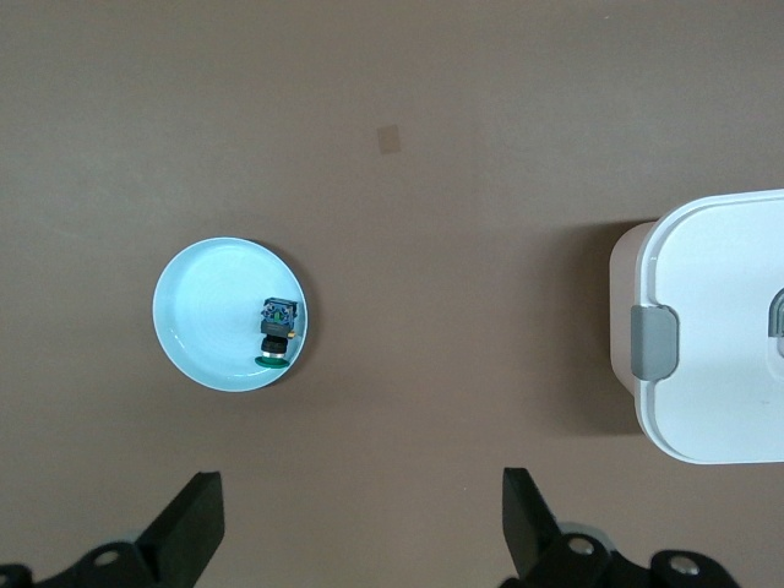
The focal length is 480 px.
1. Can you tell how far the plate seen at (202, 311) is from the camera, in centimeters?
57.3
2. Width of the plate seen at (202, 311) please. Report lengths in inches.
7.3
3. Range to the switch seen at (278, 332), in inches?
21.4
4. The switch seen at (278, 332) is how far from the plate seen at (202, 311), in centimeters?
10.7
